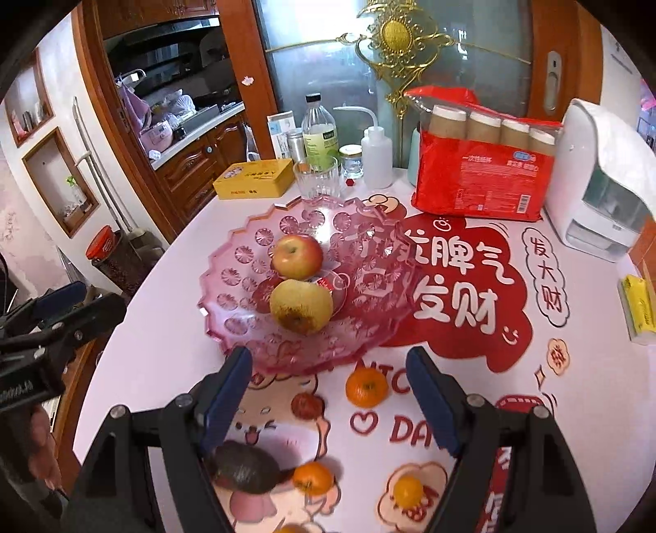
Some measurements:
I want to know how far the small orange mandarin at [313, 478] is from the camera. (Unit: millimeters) 185 mm.
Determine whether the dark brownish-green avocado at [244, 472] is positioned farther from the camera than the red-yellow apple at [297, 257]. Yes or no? No.
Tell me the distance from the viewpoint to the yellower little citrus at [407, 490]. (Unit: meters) 0.169 m.
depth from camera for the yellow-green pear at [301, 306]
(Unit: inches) 10.8 in.
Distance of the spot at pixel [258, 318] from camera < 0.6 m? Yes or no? Yes.
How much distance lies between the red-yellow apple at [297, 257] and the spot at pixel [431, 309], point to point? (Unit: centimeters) 19.0 cm.
